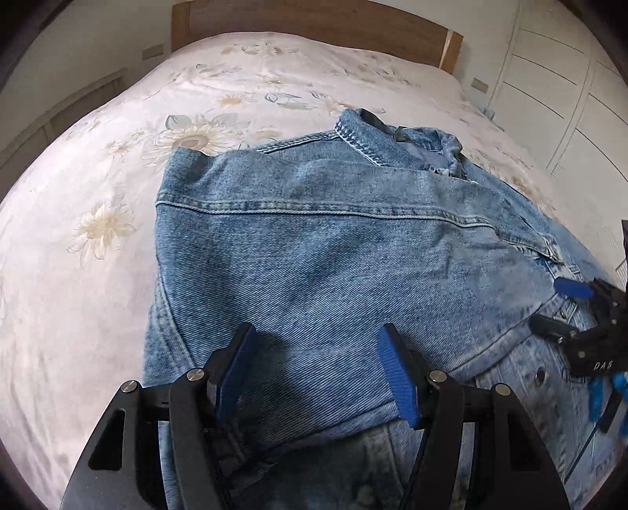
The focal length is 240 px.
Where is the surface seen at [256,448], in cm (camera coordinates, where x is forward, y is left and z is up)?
(7.3, 2.4, -7.4)

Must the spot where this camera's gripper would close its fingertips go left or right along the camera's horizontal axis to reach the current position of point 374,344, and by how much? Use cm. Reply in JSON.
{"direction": "right", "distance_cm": 2.9}

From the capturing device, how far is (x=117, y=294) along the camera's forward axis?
112mm

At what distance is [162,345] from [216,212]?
0.091 m

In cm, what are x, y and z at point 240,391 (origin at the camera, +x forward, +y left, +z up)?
(8.0, 2.9, -4.9)

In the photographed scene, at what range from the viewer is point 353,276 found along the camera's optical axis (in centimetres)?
13.3

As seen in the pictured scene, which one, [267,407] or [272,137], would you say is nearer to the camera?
[267,407]

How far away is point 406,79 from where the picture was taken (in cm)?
77.4

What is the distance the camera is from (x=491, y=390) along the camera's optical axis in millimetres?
61

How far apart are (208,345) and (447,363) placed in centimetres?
12.0

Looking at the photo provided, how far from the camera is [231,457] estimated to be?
66 millimetres

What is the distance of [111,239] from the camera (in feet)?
0.442

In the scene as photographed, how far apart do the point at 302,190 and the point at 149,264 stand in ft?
0.390

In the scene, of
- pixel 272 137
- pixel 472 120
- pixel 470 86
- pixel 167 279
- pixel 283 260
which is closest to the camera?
pixel 167 279

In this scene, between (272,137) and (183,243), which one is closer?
(183,243)

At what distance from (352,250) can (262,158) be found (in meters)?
0.120

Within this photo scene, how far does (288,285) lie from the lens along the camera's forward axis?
0.123 meters

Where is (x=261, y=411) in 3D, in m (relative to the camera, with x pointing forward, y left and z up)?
(0.084, 0.022, -0.061)

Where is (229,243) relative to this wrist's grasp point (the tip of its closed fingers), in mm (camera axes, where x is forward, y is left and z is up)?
(3, 50, 46)

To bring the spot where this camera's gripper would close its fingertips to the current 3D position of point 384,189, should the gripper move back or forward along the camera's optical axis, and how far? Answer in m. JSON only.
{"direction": "forward", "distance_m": 0.050}

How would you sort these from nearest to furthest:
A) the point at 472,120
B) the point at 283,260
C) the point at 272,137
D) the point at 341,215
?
the point at 283,260 < the point at 341,215 < the point at 272,137 < the point at 472,120

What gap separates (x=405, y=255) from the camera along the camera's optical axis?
147 millimetres

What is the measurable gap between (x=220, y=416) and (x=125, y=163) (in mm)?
286

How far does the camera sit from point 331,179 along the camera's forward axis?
184 mm

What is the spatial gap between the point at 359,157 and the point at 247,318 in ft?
0.643

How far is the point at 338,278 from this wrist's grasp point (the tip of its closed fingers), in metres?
0.029

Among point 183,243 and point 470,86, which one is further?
point 470,86
